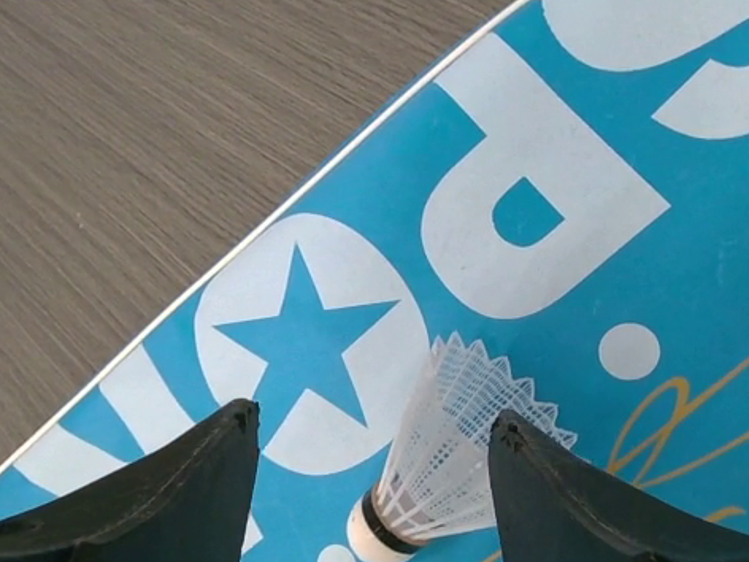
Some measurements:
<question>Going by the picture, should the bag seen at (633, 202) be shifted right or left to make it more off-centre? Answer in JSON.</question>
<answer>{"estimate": "right"}</answer>
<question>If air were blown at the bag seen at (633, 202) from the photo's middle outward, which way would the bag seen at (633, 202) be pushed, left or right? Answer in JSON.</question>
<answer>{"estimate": "right"}</answer>
